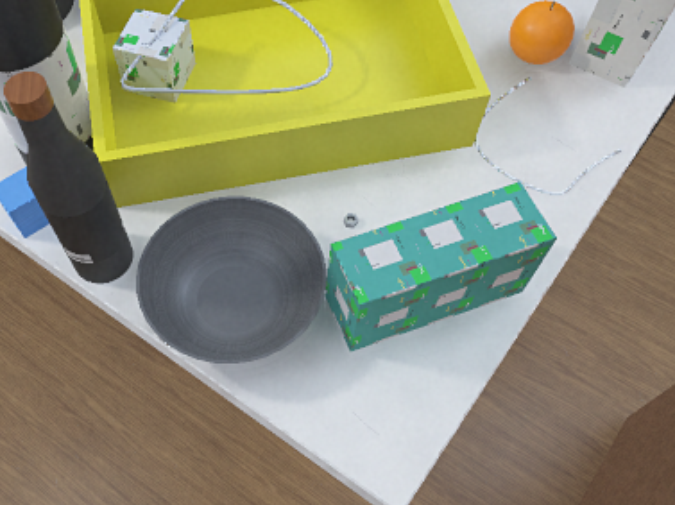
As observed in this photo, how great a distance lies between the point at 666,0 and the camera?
725mm

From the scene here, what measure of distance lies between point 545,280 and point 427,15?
0.324m

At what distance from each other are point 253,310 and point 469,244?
20.3 cm

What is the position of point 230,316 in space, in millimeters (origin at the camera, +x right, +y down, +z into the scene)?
(-100, 59, 642)

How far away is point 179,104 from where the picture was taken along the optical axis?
2.531ft

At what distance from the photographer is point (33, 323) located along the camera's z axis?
1637 millimetres

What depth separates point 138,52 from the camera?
2.369ft

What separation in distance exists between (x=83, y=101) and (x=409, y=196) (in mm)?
336

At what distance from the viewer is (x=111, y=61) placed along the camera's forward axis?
799mm

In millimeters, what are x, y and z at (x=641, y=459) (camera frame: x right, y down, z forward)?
(544, 375, 1308)

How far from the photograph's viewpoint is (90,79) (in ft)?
2.257

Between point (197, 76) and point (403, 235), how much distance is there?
0.348 meters

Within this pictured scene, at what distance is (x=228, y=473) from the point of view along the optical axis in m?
1.486

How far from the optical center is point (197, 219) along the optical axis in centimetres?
65.5
